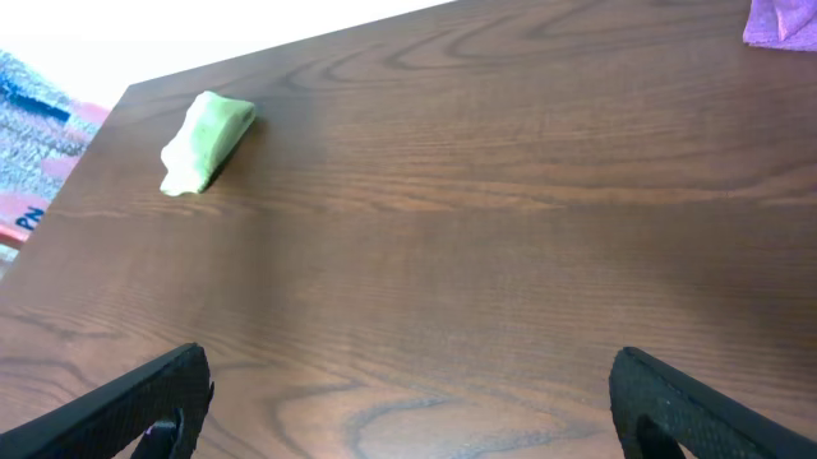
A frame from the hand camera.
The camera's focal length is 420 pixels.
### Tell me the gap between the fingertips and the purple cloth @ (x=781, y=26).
about 45.0 cm

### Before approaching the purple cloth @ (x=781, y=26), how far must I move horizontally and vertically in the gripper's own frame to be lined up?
right: 31.2 cm, up: 8.2 cm

